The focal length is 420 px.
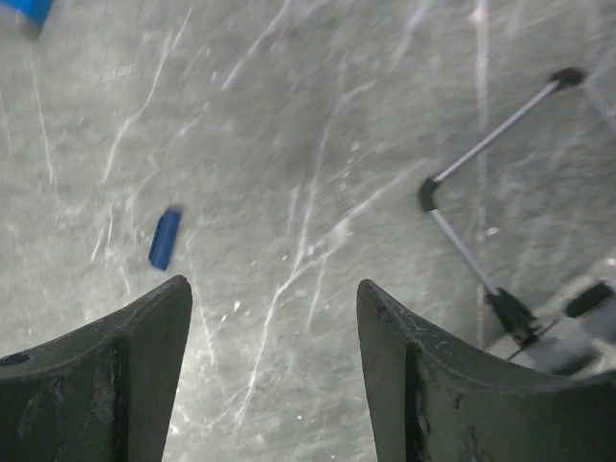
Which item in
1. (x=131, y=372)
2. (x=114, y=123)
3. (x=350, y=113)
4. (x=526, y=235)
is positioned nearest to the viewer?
(x=131, y=372)

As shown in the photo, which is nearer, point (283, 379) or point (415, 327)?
point (415, 327)

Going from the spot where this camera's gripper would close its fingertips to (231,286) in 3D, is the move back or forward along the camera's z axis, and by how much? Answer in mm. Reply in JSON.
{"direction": "forward", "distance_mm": 152}

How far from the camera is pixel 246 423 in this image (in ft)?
1.030

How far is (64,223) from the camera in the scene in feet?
0.910

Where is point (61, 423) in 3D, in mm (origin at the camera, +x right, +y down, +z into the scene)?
(-39, 30, 63)

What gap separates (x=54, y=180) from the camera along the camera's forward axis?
0.897 ft

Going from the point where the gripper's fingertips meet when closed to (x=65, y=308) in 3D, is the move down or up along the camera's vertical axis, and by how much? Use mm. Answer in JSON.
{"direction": "down", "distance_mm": 36}

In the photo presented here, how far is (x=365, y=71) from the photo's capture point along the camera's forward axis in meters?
0.301

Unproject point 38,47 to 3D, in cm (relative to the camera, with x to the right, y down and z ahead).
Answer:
(-17.7, -12.1, 26.4)

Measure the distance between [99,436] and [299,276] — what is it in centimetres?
23.5

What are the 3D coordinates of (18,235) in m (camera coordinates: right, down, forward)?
(-0.198, 0.003, 0.273)

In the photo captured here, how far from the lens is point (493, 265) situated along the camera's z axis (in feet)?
1.095

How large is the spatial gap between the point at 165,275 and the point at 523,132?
29.1 cm

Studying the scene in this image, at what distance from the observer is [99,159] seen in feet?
0.909

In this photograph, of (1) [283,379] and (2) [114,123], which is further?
(1) [283,379]

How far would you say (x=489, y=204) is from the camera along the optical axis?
0.328 metres

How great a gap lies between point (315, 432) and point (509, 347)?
6.72 inches

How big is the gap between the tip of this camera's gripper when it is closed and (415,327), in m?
0.062

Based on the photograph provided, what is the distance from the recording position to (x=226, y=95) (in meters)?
0.287

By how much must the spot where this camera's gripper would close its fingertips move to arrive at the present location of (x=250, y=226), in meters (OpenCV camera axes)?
(-0.029, -0.022, 0.150)

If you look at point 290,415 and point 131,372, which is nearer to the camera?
point 131,372

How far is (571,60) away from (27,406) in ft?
1.298

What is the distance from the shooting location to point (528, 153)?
0.329m

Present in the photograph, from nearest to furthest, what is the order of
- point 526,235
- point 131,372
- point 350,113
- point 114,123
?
point 131,372, point 114,123, point 350,113, point 526,235

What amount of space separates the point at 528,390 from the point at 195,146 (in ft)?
0.897

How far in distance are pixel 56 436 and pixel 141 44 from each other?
274 mm
